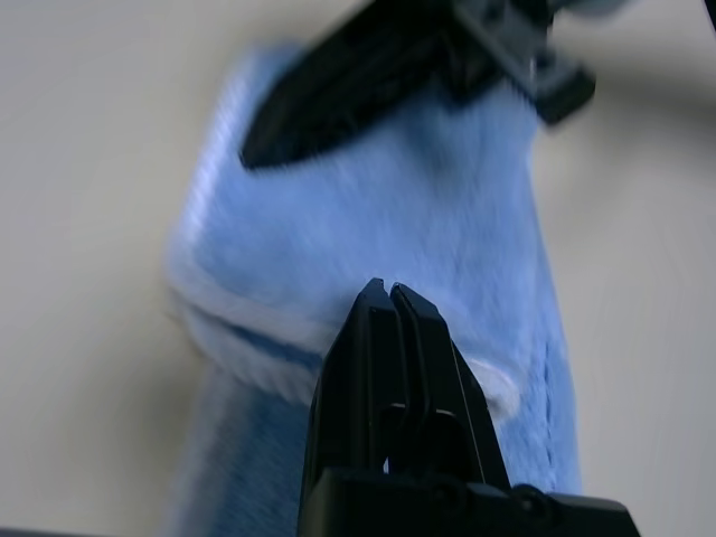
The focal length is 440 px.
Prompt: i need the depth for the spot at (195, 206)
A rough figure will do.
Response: approx. 0.15 metres

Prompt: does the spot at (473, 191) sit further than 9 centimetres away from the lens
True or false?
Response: true

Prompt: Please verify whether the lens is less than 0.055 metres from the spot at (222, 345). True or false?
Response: false

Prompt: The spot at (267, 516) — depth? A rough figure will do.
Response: approx. 0.11 metres

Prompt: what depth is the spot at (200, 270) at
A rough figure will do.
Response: approx. 0.14 metres

